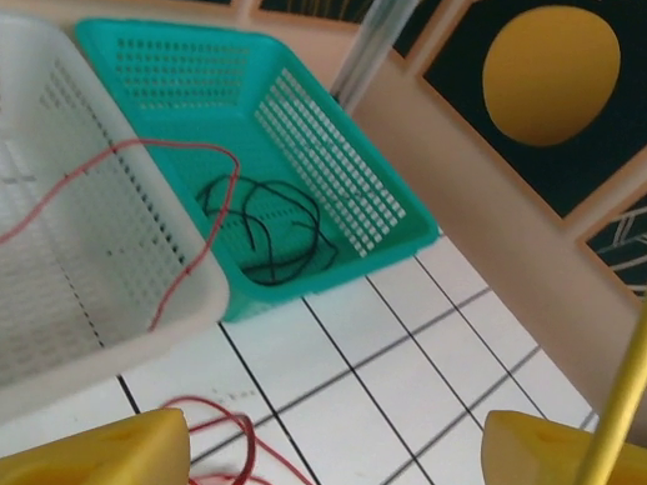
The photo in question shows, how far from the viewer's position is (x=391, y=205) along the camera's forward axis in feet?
1.81

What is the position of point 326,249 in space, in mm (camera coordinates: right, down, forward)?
(4, 8, 577)

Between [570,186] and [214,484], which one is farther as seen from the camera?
[570,186]

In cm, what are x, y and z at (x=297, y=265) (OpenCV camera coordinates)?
(-2.8, 2.5, 54.1)

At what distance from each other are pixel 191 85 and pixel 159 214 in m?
0.28

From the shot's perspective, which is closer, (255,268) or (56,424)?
(56,424)

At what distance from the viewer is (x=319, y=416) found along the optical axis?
43.8cm

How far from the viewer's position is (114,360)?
283 millimetres

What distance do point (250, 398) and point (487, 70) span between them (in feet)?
1.84

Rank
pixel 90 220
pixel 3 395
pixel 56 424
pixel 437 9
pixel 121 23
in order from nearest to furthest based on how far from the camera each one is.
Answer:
pixel 3 395
pixel 56 424
pixel 90 220
pixel 121 23
pixel 437 9

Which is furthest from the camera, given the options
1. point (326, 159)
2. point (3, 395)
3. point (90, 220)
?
point (326, 159)

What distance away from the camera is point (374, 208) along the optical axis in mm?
566

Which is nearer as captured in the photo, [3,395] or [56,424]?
[3,395]

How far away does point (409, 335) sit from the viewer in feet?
1.82

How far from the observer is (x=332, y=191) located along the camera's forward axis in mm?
599

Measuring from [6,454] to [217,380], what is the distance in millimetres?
155

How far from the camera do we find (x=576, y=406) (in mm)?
607

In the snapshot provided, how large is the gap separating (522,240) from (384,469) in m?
0.42

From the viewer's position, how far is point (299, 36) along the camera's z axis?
2.406 ft

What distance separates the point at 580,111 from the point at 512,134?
9.3 centimetres

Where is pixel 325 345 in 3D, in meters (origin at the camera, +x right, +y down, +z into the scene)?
(0.002, 0.103, 0.491)

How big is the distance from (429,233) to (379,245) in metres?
0.07

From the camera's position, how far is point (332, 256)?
573 millimetres
